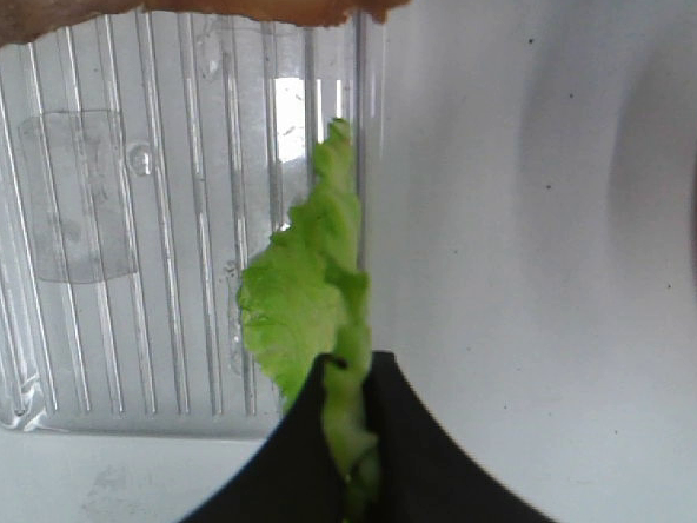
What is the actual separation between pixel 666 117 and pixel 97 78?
15.5cm

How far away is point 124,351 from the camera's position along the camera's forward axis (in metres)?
0.19

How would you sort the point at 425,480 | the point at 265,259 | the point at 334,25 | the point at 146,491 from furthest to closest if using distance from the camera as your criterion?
1. the point at 146,491
2. the point at 265,259
3. the point at 334,25
4. the point at 425,480

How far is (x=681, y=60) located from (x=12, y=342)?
0.21 m

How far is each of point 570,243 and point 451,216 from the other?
0.04 metres

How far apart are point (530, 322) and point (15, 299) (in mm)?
160

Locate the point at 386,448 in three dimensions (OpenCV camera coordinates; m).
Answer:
(0.005, 0.027, 0.084)

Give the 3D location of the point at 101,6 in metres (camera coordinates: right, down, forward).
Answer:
(-0.064, -0.066, 0.150)

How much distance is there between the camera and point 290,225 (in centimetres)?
17.0

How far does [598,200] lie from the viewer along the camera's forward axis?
16.5cm

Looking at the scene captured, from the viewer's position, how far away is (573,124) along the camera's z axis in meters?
0.16

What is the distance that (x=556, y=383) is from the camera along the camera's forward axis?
18.5cm

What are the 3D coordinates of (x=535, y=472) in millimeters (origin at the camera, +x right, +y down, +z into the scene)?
(62, 70, 196)

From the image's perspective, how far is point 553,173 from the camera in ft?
0.53

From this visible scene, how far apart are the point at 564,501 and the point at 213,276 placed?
0.453ft

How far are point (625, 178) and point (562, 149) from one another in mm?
20

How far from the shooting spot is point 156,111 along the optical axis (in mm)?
162

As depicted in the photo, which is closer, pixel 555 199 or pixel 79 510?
pixel 555 199

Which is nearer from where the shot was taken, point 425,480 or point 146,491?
point 425,480

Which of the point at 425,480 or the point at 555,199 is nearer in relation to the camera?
the point at 425,480

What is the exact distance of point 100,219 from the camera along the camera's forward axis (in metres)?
0.17

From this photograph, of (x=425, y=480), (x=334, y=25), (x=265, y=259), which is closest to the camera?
(x=425, y=480)

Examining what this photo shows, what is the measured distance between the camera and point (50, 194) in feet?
0.56
